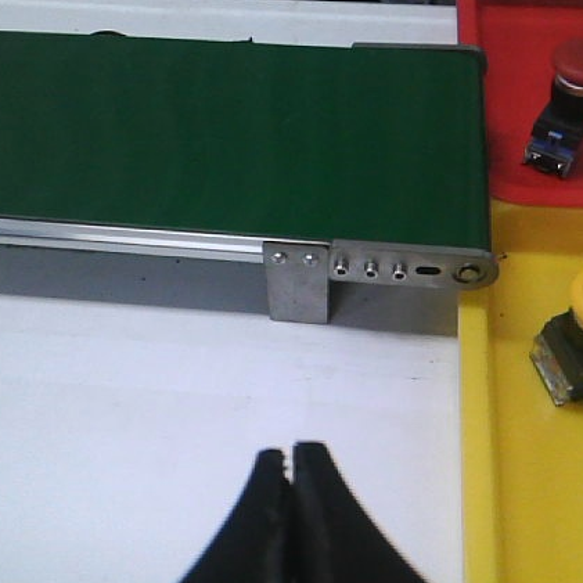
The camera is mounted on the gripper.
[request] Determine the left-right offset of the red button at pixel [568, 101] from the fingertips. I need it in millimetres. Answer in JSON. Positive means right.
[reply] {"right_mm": 158}
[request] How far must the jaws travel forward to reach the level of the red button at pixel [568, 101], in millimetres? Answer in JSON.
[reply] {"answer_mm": 317}
